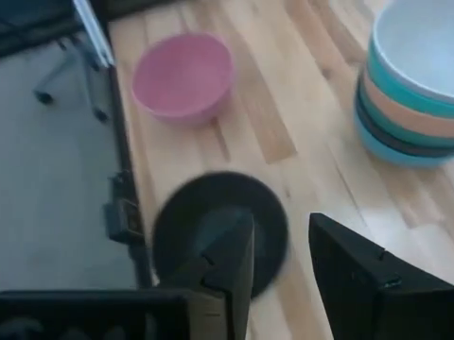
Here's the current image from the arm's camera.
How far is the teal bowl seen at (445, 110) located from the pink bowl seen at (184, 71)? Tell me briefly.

About 367mm, straight-line.

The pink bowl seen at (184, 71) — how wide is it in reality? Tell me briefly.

Something like 142mm.

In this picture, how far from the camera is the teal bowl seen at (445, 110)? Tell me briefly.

That's 264mm.

